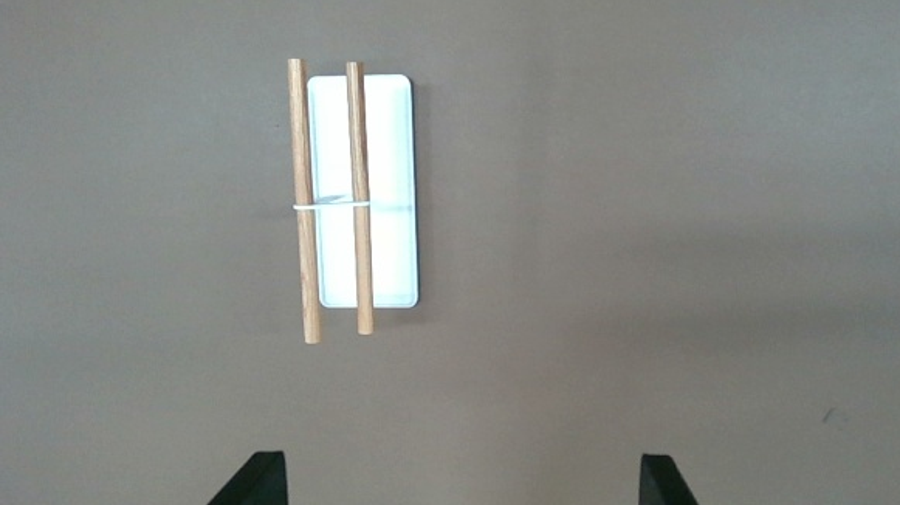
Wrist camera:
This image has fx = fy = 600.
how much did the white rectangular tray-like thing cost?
The photo can't show what it cost, so I can't tell.
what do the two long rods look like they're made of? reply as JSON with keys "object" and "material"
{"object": "two long rods", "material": "wood"}
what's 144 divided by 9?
It's 16
Does the spot at column 360, row 195 lie closer than 21cm to the tips of the claw? Return a boolean.
false
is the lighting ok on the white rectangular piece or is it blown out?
It's very bright and looks overexposed, with little surface detail visible.
